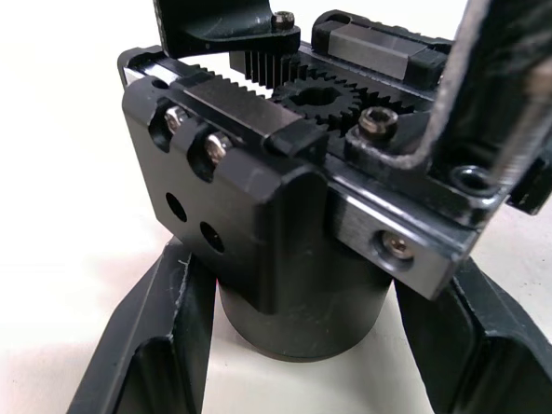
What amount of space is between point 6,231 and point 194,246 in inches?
3.31

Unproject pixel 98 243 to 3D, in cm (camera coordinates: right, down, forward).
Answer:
(-5.5, 1.1, 11.2)

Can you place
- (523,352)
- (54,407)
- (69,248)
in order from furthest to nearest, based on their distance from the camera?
1. (69,248)
2. (54,407)
3. (523,352)

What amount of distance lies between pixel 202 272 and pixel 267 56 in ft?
0.161

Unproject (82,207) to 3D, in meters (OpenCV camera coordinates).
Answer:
(-0.066, 0.000, 0.123)

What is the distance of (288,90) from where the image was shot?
0.070 metres

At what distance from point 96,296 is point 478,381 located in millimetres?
92

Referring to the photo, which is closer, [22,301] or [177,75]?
[177,75]

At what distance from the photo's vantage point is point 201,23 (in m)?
0.075

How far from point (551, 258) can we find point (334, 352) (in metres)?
0.078

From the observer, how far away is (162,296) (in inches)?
2.49

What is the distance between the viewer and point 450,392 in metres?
0.066

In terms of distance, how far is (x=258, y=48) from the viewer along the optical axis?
3.17 inches

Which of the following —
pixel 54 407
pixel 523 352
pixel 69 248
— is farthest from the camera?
pixel 69 248

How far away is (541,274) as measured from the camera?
110mm

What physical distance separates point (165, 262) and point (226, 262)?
1.4 centimetres

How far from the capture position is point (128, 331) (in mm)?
59

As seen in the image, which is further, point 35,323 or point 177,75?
point 35,323

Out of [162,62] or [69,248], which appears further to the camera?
[69,248]

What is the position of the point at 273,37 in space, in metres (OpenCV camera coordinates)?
(-0.001, -0.037, 0.080)

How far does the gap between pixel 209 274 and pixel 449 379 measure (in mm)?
49

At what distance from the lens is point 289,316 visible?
74 millimetres

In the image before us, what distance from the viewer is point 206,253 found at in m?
0.067
